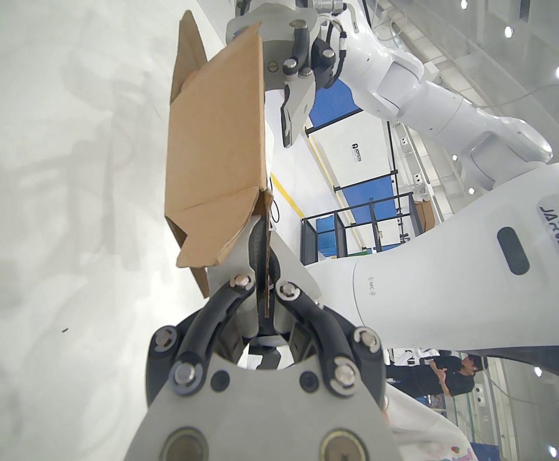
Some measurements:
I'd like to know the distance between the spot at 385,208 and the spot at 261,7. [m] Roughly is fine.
3.22 m.

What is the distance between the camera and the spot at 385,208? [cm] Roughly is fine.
290 cm.

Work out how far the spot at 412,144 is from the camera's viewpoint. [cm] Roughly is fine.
417 cm.

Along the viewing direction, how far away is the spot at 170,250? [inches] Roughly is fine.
11 in.

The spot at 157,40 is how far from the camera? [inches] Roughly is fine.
12 in.

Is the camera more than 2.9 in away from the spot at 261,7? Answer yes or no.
Yes.

